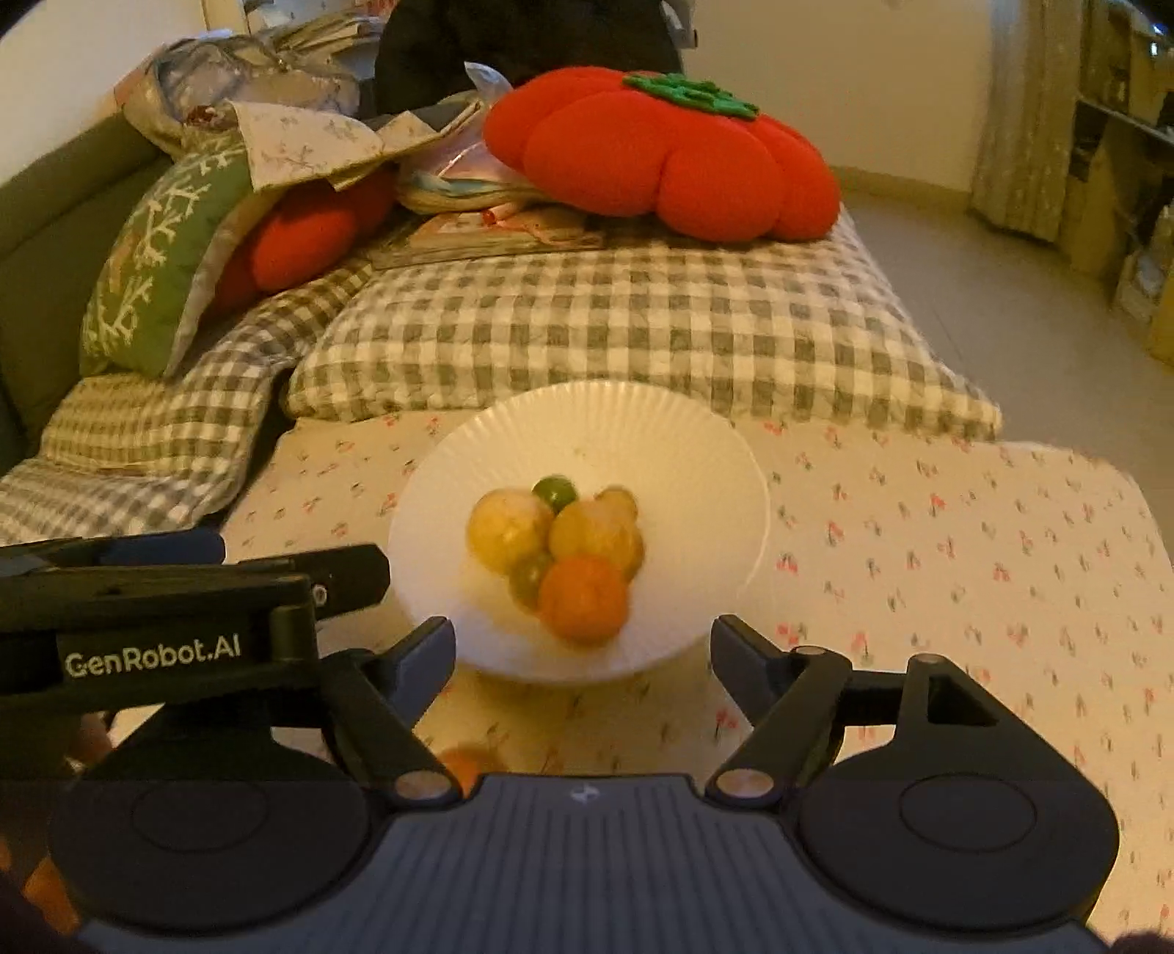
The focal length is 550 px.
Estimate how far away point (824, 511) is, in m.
0.326
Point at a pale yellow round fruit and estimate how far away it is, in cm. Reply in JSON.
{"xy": [511, 530], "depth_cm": 28.6}
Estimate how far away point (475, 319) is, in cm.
41.2
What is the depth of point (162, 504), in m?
0.349
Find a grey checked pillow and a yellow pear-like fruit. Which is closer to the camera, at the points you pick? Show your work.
Grey checked pillow: pixel (624, 331), depth ≈ 38.9 cm
Yellow pear-like fruit: pixel (595, 536), depth ≈ 27.0 cm
Compare the depths: 27.0 < 38.9
Closer: yellow pear-like fruit
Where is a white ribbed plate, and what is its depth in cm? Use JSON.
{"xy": [580, 412], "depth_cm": 36.2}
